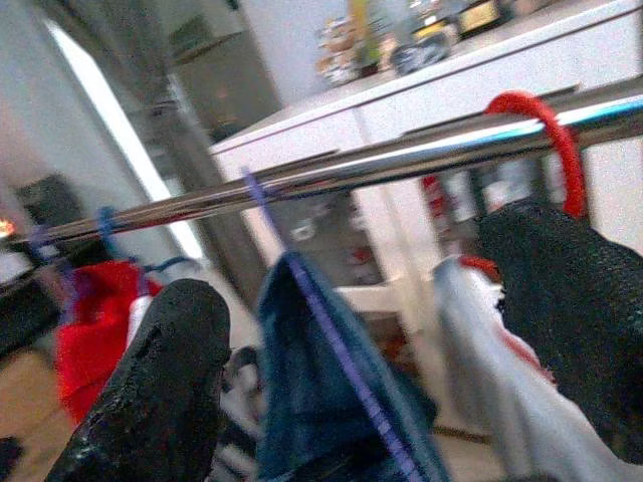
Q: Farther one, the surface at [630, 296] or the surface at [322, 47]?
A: The surface at [322, 47]
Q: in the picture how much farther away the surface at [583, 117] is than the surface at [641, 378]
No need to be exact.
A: 91 mm
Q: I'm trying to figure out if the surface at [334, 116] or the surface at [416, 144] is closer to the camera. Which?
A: The surface at [416, 144]
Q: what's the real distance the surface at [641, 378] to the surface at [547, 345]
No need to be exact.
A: 22 mm
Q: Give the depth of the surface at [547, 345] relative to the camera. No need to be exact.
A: 80 mm
